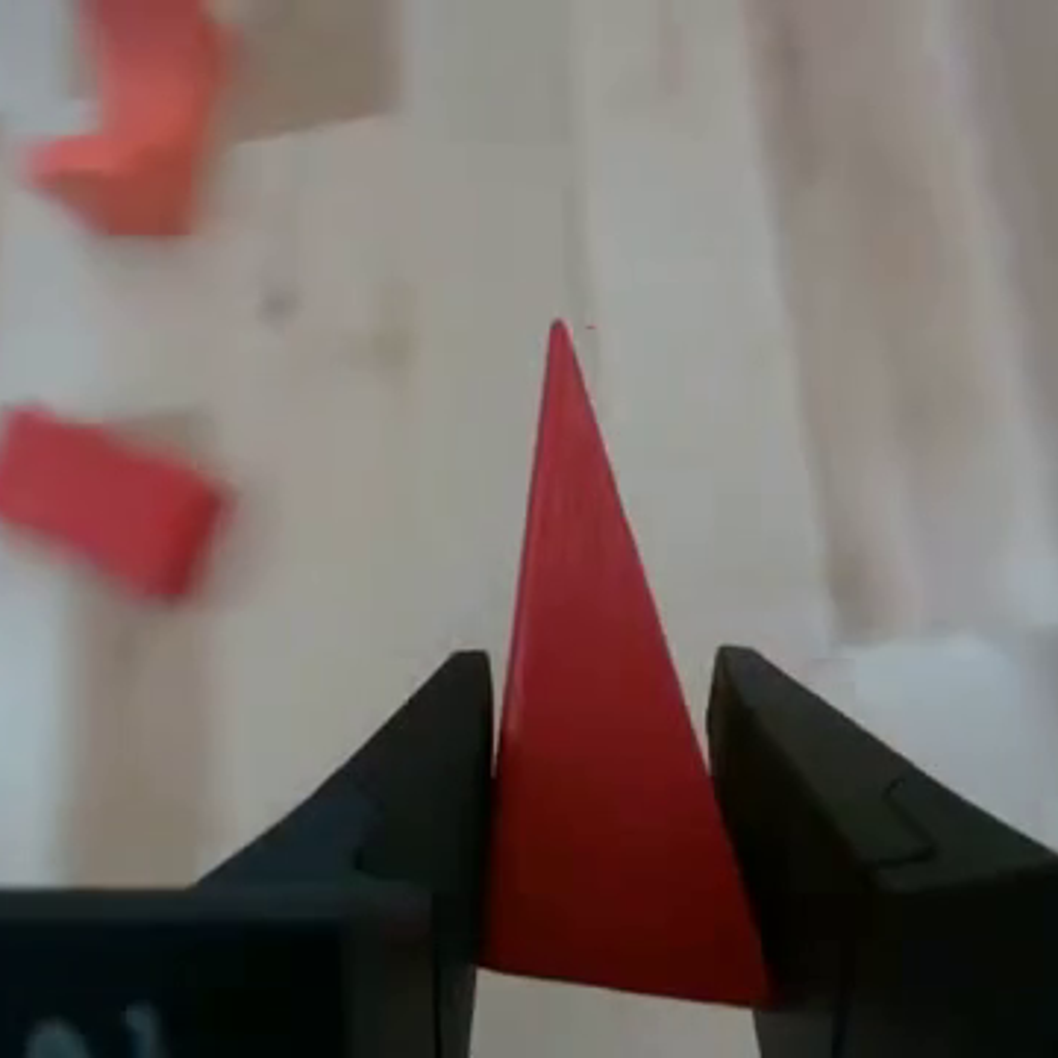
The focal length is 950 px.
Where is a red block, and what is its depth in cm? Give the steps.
Location: (104, 498)
Endpoints: (75, 553), (128, 441)
Size in pixels = √((128 − 75)² + (553 − 441)²) = 124 px
Actual size ≈ 2.8 cm
Distance = focal length × actual size ÷ size in pixels = 950 × 2.8 ÷ 124 = 21.5 cm
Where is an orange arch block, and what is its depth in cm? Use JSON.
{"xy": [121, 171], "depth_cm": 22.3}
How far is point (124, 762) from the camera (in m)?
0.218
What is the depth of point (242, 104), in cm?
25.5
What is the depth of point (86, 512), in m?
0.218
